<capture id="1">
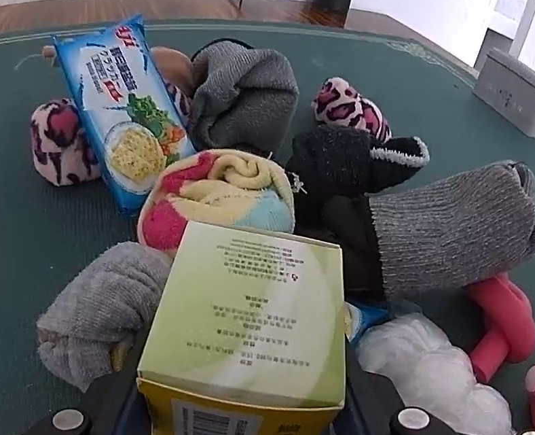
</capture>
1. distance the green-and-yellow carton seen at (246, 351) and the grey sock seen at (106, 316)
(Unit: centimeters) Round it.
5 cm
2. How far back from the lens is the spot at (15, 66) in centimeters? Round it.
33 cm
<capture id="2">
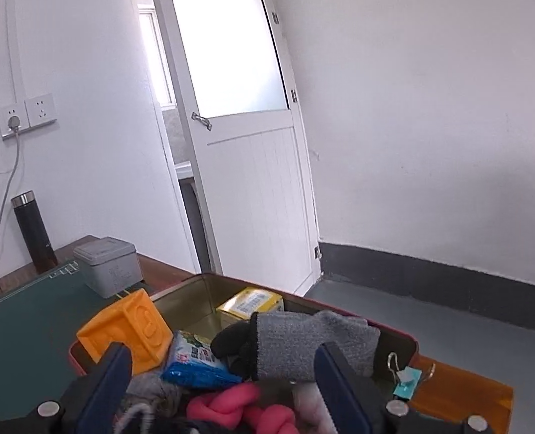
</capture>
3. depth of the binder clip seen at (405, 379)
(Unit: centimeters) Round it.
15 cm
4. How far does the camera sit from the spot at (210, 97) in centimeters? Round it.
108 cm
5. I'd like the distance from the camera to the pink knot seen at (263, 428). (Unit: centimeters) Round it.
15 cm
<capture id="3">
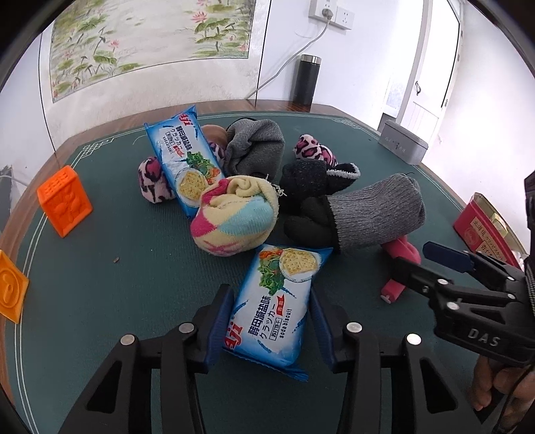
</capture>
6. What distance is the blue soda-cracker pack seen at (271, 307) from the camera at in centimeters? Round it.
11 cm
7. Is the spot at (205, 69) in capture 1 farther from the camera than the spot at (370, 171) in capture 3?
no
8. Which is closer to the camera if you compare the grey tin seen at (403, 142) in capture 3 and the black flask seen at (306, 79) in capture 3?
the grey tin
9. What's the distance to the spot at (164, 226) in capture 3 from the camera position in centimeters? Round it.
17 cm
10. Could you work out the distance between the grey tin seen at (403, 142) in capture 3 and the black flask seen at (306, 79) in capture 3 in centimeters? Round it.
40 cm
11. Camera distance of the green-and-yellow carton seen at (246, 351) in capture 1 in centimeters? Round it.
9 cm
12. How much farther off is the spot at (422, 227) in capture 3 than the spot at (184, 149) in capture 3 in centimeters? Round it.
7 cm
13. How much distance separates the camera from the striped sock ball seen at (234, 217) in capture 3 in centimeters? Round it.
13 cm
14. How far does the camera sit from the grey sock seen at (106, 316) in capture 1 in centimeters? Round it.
12 cm
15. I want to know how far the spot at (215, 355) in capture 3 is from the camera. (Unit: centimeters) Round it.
7 cm
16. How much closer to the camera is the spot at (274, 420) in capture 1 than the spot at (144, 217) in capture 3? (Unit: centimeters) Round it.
9 cm
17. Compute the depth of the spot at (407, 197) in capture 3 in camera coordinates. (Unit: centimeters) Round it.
12 cm
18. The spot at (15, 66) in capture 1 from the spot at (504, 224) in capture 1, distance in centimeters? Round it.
40 cm
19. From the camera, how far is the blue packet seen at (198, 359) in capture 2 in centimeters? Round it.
20 cm
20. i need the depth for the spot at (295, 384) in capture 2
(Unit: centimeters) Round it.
20 cm
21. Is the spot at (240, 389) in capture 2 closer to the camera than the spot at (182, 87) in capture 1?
yes
